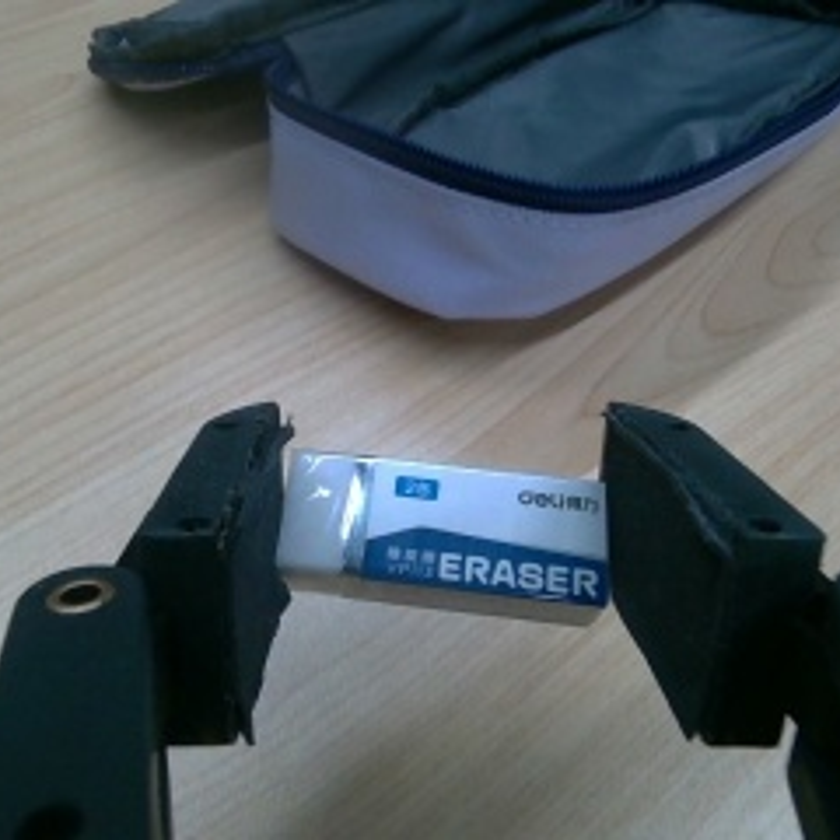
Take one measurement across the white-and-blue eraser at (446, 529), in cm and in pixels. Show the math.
Real size ≈ 1.7 cm
Endpoints: (438, 607), (453, 468)
Apparent size = sqrt((453 - 438)^2 + (607 - 468)^2) = 140 px
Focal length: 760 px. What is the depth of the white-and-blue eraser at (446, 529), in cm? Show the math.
Depth = focal length * real size / apparent size = 760 * 1.7 / 140 = 9.2 cm
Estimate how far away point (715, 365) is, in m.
0.189
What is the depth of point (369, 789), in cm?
13.0
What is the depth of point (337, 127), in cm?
17.2
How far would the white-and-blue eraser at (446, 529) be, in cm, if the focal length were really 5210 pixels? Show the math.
Depth = focal length * real size / apparent size = 5210 * 1.7 / 140 = 63.3 cm
